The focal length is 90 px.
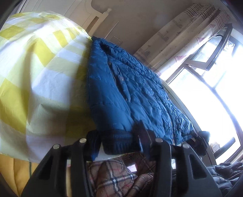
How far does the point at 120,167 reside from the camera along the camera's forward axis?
0.244 meters

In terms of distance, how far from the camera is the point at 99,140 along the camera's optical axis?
0.088 m

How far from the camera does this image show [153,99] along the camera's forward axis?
24.9cm

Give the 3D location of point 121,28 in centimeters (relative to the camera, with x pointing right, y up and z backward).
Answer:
(-0.5, 101.0, -102.5)

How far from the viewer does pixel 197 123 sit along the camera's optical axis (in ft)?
1.720

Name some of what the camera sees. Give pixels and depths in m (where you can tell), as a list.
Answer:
- yellow-and-white checked bed cover [38, 75]
- bright window [212, 90]
- blue quilted jacket [129, 94]: 0.185 m

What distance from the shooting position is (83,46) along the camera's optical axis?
26.7 centimetres

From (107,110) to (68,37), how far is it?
0.286 m

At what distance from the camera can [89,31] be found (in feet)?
3.005

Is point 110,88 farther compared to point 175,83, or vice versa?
point 175,83

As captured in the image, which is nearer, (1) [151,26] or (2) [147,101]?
(2) [147,101]

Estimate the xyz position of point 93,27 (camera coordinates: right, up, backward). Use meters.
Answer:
(-0.354, 0.926, -0.892)

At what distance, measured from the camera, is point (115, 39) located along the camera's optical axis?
3.750 ft

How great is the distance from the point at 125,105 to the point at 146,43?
125.6 centimetres

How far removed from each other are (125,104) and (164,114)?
15.8cm

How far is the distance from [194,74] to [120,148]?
1.367 m

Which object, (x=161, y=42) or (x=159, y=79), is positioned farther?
(x=161, y=42)

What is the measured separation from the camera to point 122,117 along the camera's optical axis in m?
0.108
